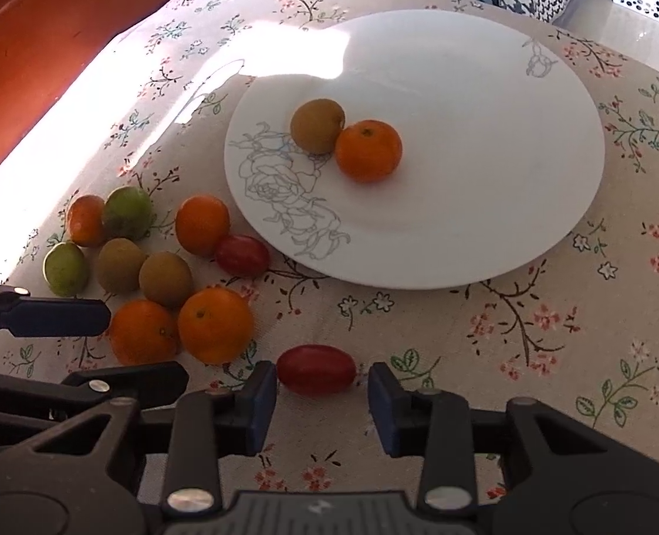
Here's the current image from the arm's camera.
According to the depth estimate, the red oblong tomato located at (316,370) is one hundred sixty-two millimetres from the camera.
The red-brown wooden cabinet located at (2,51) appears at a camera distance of two hundred seventy-two millimetres.
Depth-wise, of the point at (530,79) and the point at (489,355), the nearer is the point at (489,355).
